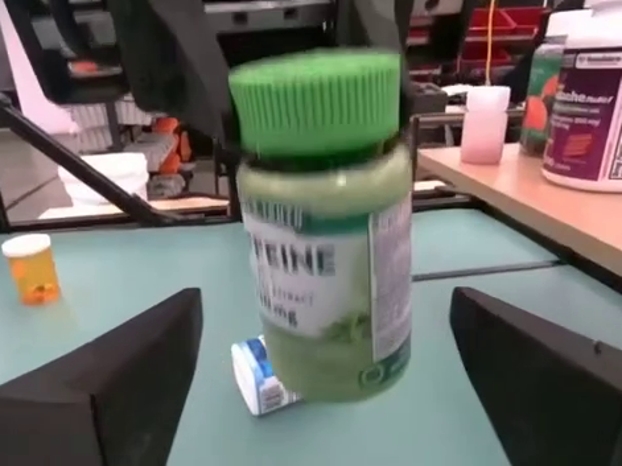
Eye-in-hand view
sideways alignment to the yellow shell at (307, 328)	not found
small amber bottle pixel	(33, 269)
